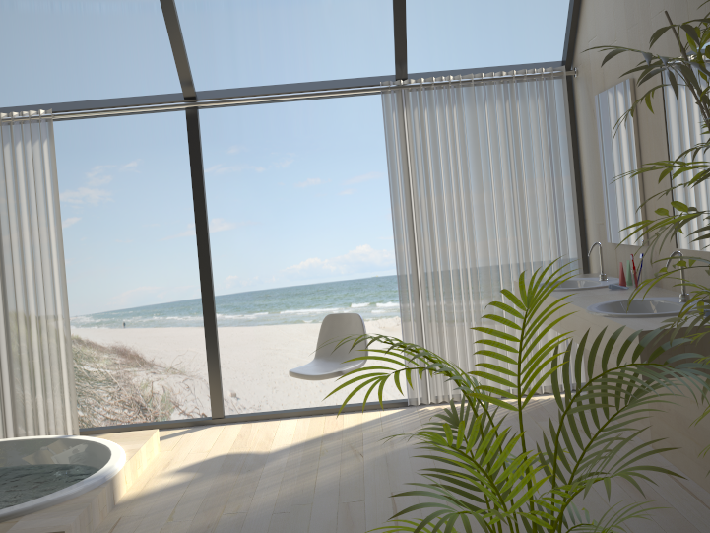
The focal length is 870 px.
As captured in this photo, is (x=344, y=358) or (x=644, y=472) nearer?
(x=644, y=472)

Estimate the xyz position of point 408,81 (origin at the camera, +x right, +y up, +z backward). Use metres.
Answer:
(0.34, 1.18, -5.48)

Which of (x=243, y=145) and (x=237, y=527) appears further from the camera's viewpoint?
(x=243, y=145)

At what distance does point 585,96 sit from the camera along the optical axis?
5.34 metres

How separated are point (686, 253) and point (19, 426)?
163 inches

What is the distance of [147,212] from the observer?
15463mm

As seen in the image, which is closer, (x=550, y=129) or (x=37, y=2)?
(x=550, y=129)

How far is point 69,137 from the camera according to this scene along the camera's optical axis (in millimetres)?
14922

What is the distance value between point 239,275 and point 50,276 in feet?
33.7

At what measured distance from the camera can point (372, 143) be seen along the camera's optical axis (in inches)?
622

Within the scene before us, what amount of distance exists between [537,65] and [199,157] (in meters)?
2.28

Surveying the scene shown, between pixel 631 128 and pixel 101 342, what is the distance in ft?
40.7

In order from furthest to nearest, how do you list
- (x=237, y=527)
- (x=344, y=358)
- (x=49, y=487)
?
1. (x=344, y=358)
2. (x=49, y=487)
3. (x=237, y=527)

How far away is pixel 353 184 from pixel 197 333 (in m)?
3.87

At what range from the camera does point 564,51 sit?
5537 mm

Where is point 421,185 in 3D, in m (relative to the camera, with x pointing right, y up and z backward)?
(0.43, 0.52, -5.55)

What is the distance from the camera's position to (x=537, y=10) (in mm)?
15119

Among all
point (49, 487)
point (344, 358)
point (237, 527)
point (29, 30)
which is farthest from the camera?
point (29, 30)

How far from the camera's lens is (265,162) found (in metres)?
15.8

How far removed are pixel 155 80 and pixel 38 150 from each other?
1031 centimetres

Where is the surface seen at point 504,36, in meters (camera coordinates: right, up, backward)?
(2.67, 4.10, -15.30)

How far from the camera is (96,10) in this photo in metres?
15.0

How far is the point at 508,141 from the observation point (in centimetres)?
550
